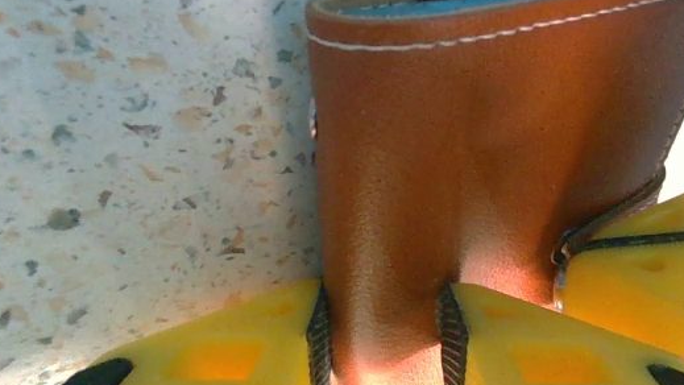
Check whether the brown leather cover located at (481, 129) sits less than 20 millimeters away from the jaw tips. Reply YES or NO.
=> NO.
